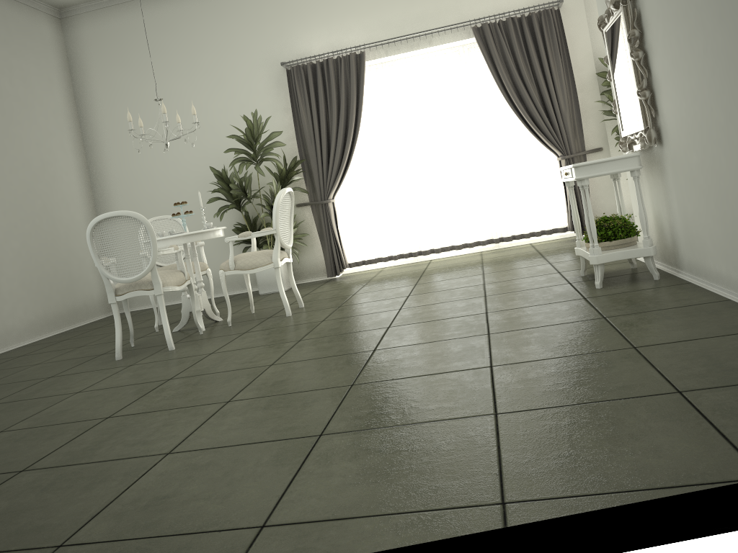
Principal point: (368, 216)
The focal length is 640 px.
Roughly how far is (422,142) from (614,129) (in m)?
2.10

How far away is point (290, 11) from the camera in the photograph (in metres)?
7.75

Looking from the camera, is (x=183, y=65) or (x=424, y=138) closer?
(x=424, y=138)

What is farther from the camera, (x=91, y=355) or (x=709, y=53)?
(x=91, y=355)

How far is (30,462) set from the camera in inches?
99.8

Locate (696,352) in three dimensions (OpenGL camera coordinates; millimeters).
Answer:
(1238, -515, -2405)

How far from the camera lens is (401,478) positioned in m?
1.77

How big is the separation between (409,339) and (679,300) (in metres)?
1.43

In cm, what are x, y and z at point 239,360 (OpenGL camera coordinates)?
(-77, -86, -381)

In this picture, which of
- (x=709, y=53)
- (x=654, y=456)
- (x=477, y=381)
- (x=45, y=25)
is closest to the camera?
(x=654, y=456)

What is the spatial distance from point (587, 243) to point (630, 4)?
1.53 m

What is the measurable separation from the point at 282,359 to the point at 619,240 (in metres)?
2.28

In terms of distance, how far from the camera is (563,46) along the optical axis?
7090 mm

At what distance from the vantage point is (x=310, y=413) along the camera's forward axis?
251 centimetres

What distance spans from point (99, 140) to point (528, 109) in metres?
5.39

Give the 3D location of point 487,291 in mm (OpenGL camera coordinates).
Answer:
(871, -555, -4672)

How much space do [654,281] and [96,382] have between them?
3493mm

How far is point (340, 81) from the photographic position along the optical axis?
7.48m

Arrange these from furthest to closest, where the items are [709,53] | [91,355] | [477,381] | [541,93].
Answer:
[541,93] → [91,355] → [709,53] → [477,381]

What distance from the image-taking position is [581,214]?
703 cm

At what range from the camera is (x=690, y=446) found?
165 centimetres

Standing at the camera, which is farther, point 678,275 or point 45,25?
point 45,25

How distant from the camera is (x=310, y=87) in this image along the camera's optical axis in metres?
7.47
